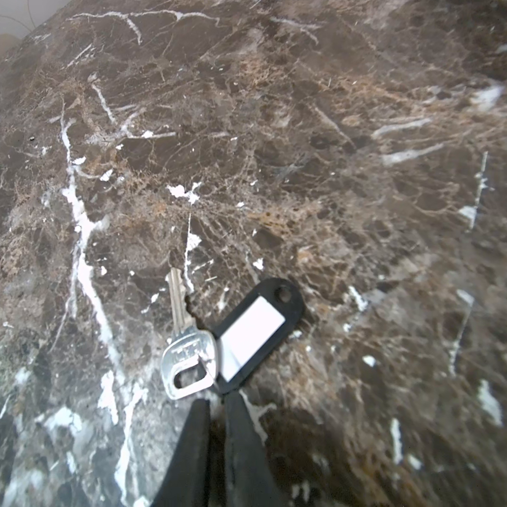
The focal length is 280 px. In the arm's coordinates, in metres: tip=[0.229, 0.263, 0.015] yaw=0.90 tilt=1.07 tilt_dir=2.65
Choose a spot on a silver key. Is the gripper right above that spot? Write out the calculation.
Silver key: pixel (176, 294)
Going straight down, the gripper lands at: (223, 415)
Gap right in the image: about -0.022 m
Gap up in the image: about 0.045 m
Image right, in the arm's axes = (cos(yaw), sin(yaw)) = (cos(0.90), sin(0.90)) = (0.622, 0.783)
Image up, in the arm's axes = (-sin(yaw), cos(yaw)) = (-0.783, 0.622)
Move = gap right * image right + gap up * image up = -0.022 * (0.622, 0.783) + 0.045 * (-0.783, 0.622) = (-0.049, 0.011) m
New position = tip + move = (0.229, 0.263) + (-0.049, 0.011) = (0.180, 0.274) m
Distance to move = sqrt((-0.049)^2 + 0.011^2) = 0.050 m
Lined up (within 0.02 m)? 0.050 >= 0.02, so no
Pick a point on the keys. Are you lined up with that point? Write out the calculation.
Keys: pixel (193, 347)
Going straight down, the gripper lands at: (223, 415)
Gap right in the image: about -0.011 m
Gap up in the image: about 0.022 m
Image right, in the arm's axes = (cos(yaw), sin(yaw)) = (cos(0.90), sin(0.90)) = (0.622, 0.783)
Image up, in the arm's axes = (-sin(yaw), cos(yaw)) = (-0.783, 0.622)
Move = gap right * image right + gap up * image up = -0.011 * (0.622, 0.783) + 0.022 * (-0.783, 0.622) = (-0.024, 0.005) m
New position = tip + move = (0.229, 0.263) + (-0.024, 0.005) = (0.205, 0.268) m
Distance to move = sqrt((-0.024)^2 + 0.005^2) = 0.025 m
Lined up (within 0.02 m)? 0.025 >= 0.02, so no
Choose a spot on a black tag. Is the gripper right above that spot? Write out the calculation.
Black tag: pixel (288, 292)
Going straight down, the gripper lands at: (223, 415)
Gap right in the image: about 0.027 m
Gap up in the image: about 0.038 m
Image right, in the arm's axes = (cos(yaw), sin(yaw)) = (cos(0.90), sin(0.90)) = (0.622, 0.783)
Image up, in the arm's axes = (-sin(yaw), cos(yaw)) = (-0.783, 0.622)
Move = gap right * image right + gap up * image up = 0.027 * (0.622, 0.783) + 0.038 * (-0.783, 0.622) = (-0.013, 0.045) m
New position = tip + move = (0.229, 0.263) + (-0.013, 0.045) = (0.216, 0.308) m
Distance to move = sqrt((-0.013)^2 + 0.045^2) = 0.047 m
Lined up (within 0.02 m)? 0.047 >= 0.02, so no
